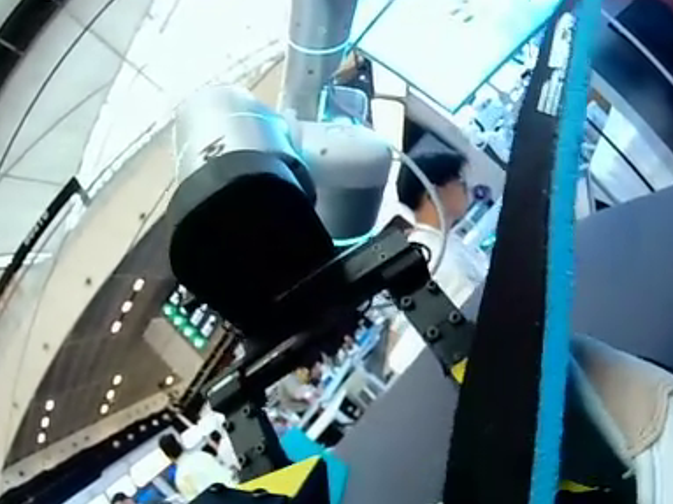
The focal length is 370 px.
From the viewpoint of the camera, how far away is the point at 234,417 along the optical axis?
0.17 m

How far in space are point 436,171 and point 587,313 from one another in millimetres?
997

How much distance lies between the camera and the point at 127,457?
5639 millimetres

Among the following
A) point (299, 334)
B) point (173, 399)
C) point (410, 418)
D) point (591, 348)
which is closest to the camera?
point (591, 348)

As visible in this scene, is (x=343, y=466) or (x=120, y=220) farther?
(x=120, y=220)

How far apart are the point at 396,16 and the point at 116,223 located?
17.135 feet

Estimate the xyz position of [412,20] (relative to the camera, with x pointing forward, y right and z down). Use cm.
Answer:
(124.8, 23.6, -93.2)

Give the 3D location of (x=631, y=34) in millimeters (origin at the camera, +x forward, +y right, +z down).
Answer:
(1015, 1145, -1037)

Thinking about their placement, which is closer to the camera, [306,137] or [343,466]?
[306,137]

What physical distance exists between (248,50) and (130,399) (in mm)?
6827

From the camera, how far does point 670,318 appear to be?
0.18 m

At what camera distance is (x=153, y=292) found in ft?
20.43

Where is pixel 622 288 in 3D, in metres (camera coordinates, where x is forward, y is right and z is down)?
(0.271, 0.264, 0.024)

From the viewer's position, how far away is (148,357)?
21.602 ft

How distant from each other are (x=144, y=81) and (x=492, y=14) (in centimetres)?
482.5

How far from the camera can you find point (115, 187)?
15.653ft

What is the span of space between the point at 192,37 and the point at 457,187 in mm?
4836

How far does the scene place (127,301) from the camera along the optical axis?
5871 mm

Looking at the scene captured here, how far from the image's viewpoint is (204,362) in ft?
21.93

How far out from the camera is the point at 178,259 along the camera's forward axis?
0.14m

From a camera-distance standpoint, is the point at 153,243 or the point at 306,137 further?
the point at 153,243

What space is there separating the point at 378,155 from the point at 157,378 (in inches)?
305.17

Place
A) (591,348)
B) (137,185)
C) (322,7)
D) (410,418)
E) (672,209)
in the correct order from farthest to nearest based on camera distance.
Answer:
(137,185) > (410,418) > (322,7) > (672,209) > (591,348)
